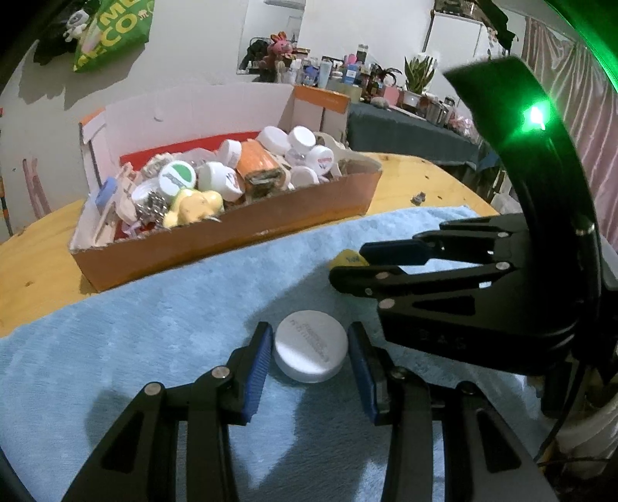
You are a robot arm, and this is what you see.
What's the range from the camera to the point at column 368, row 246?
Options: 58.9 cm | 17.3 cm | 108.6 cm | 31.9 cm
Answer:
17.3 cm
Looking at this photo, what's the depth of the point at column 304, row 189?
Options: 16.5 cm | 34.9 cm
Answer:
16.5 cm
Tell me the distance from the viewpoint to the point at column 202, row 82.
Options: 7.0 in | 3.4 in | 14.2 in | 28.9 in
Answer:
28.9 in
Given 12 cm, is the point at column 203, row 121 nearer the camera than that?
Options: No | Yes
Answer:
No
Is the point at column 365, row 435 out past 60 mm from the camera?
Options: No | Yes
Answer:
Yes
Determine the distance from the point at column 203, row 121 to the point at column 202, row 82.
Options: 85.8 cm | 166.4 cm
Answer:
85.8 cm
